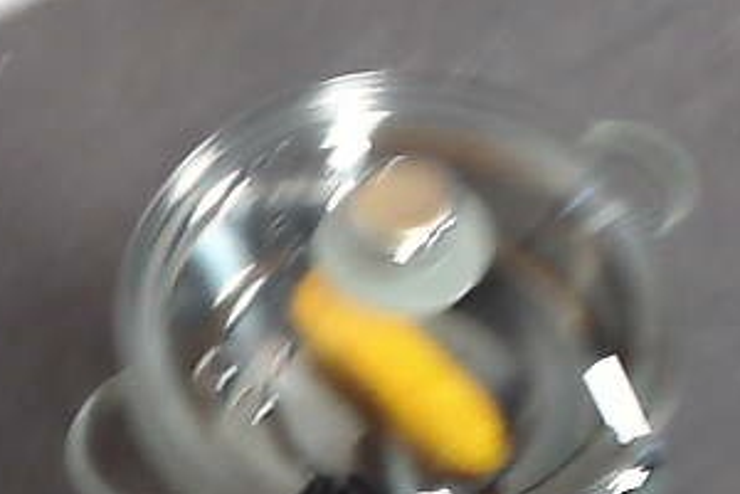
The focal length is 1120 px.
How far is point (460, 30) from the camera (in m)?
0.754
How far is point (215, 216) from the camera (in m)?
0.521
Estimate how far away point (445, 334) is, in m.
0.562
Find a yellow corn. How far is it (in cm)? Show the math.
Pixel: (398, 381)
Edge pixels: (363, 413), (438, 338)
Span in pixels = √((438 - 363)² + (413 - 338)²) = 106 px
True span ≈ 4.8 cm
Depth = focal length · true span / span in pixels = 1120 · 4.8 / 106 = 50.7 cm
